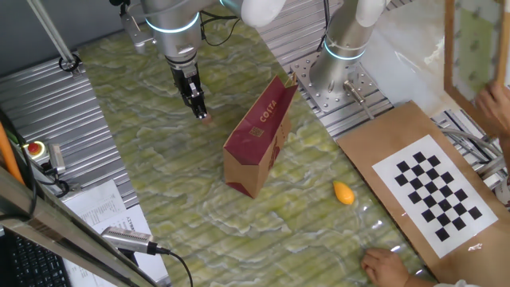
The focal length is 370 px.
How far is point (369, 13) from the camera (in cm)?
92.0
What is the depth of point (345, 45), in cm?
103.7
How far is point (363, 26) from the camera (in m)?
0.97
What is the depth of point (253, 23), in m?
0.64
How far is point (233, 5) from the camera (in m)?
0.64
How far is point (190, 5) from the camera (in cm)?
65.2
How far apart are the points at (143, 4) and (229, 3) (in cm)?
14.9
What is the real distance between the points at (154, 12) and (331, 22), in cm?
56.2
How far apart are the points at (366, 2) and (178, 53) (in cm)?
47.3
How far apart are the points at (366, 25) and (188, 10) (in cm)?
52.1
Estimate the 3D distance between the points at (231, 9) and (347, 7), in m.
0.42
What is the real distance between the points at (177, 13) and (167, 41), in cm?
7.3
